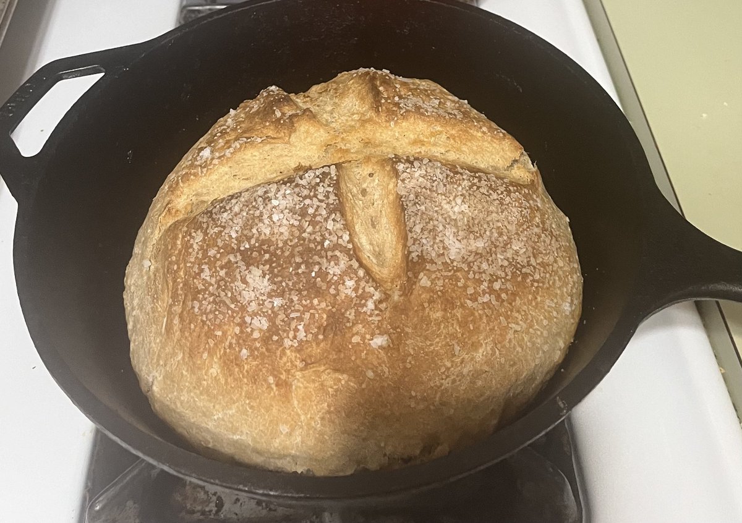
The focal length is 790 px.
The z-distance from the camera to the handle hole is 44.7 centimetres.
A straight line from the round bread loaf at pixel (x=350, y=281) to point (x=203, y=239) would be 6.7 centimetres long.
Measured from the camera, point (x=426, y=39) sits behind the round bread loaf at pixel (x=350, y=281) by 8.1 centimetres.
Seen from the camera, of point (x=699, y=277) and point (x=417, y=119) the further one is point (x=417, y=119).
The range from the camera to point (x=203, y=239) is 33.3 centimetres.
